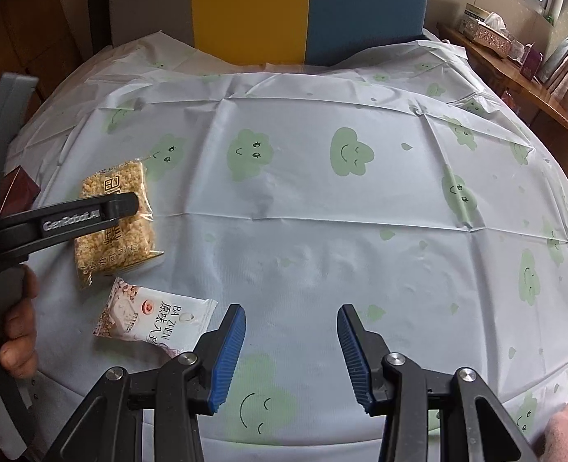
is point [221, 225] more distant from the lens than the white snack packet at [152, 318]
Yes.

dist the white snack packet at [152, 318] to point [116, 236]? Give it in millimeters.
roughly 72 millimeters

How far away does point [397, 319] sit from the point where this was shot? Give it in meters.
Roughly 0.157 meters.

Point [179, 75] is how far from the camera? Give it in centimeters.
About 48.4 centimeters.

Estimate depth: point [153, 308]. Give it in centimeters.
It's 14.8 centimeters away.

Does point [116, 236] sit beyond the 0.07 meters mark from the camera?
Yes.

